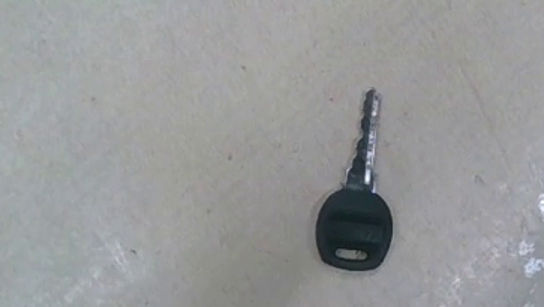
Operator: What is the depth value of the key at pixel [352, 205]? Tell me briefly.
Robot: About 222 mm.
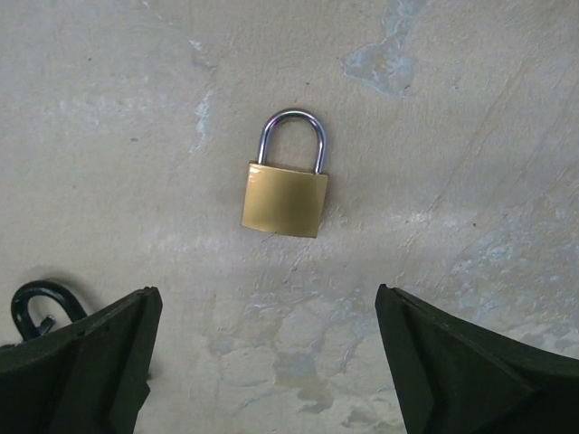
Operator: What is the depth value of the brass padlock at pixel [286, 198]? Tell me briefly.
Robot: About 178 mm.
